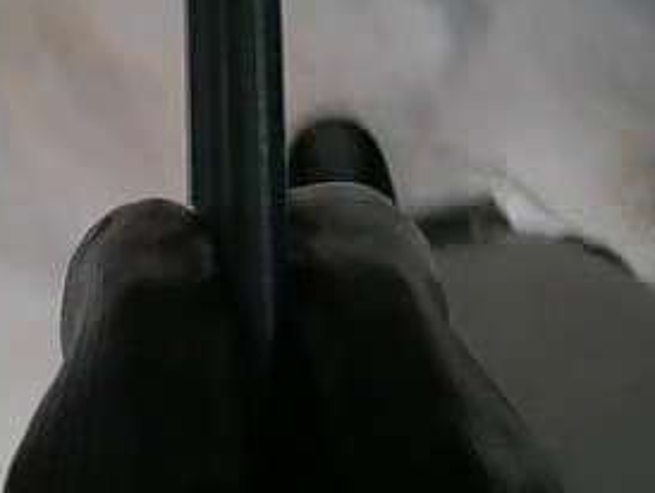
Of the two, the spot at [22, 178] and the spot at [409, 331], the farther is the spot at [22, 178].
The distance between the camera and the spot at [455, 132] comes out to 648 millimetres.
The spot at [211, 329] and the spot at [625, 87] differ in depth, and the closer of them is the spot at [211, 329].
